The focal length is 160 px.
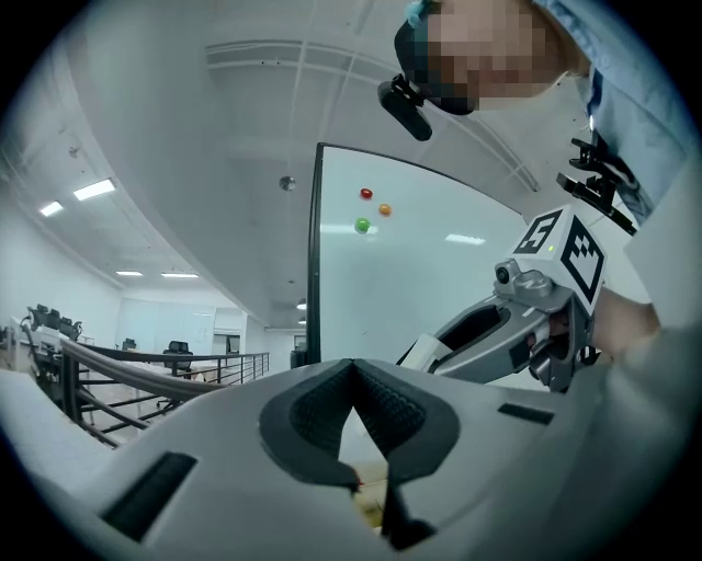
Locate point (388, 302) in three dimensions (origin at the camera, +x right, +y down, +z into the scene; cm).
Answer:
(6.0, 3.7, 26.7)

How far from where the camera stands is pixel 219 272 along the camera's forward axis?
2242 mm

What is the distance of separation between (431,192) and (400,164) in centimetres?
14.2

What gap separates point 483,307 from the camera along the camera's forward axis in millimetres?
148

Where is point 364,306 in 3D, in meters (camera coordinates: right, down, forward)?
(0.020, 0.040, 0.256)

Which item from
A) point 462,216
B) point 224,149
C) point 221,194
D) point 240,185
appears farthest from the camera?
point 240,185

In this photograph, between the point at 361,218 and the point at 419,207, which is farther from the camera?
the point at 419,207

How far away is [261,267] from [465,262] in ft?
12.546

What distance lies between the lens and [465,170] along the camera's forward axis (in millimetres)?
2120

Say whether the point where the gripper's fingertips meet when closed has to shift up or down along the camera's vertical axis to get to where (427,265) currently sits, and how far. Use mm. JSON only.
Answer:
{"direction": "up", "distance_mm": 84}

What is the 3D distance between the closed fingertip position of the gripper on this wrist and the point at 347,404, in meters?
0.035

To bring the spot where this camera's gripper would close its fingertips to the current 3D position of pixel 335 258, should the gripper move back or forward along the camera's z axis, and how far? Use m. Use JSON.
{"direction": "forward", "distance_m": 0.167}

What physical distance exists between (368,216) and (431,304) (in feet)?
0.714

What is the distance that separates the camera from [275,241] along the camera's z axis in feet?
9.843

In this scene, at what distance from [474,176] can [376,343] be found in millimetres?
3453

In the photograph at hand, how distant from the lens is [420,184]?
0.449 meters

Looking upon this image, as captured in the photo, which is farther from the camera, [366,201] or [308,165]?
[308,165]

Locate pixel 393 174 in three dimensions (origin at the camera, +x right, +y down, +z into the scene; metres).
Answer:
(0.121, -0.313, 0.432)

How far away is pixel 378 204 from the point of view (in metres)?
0.360

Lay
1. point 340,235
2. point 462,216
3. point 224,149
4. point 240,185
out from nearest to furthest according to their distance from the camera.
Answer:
point 340,235 → point 462,216 → point 224,149 → point 240,185

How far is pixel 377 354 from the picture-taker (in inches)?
9.05

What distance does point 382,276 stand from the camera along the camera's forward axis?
284 millimetres

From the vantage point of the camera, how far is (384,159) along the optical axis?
0.462 m

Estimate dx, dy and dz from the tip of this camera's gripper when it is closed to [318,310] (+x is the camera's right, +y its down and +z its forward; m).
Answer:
(-0.057, -0.010, 0.126)

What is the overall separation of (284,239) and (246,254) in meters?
0.806

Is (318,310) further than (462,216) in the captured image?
No

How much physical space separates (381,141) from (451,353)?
8.420 feet
